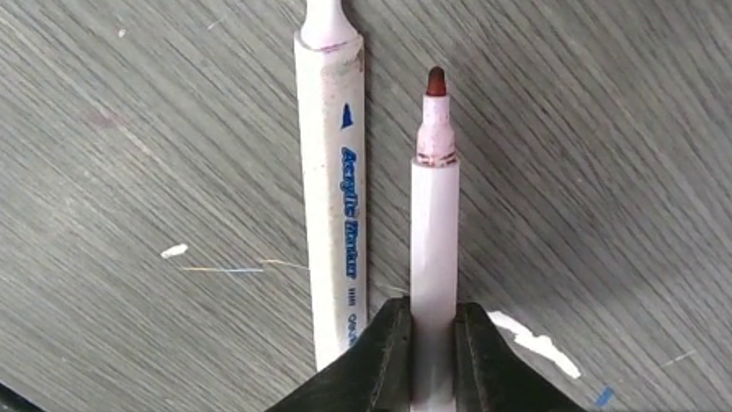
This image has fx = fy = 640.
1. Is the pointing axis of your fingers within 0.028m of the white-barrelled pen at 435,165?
no
